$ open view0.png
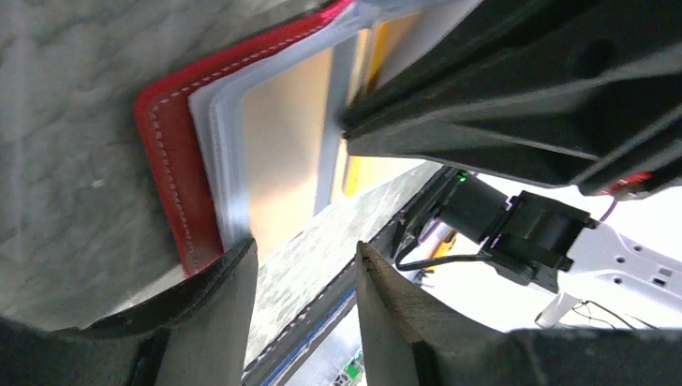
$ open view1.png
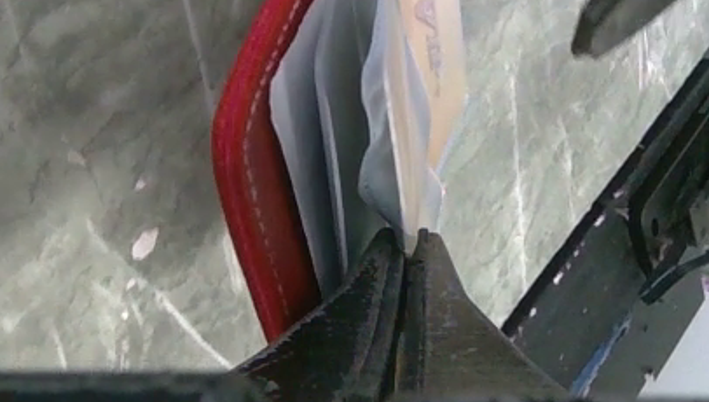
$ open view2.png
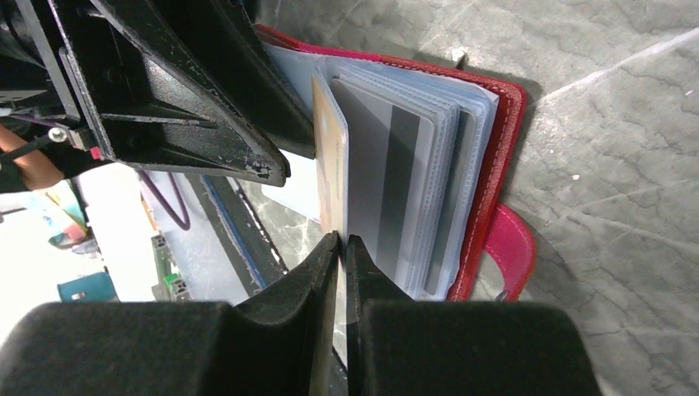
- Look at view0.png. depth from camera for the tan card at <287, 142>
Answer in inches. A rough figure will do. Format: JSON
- {"value_in": 5}
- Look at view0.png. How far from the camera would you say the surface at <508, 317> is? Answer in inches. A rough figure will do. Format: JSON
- {"value_in": 35}
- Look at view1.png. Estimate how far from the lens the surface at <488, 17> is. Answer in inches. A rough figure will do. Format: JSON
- {"value_in": 11}
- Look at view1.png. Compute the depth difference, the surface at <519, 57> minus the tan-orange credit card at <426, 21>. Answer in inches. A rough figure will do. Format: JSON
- {"value_in": 5}
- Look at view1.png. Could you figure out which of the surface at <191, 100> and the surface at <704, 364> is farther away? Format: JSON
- {"value": "surface at <704, 364>"}
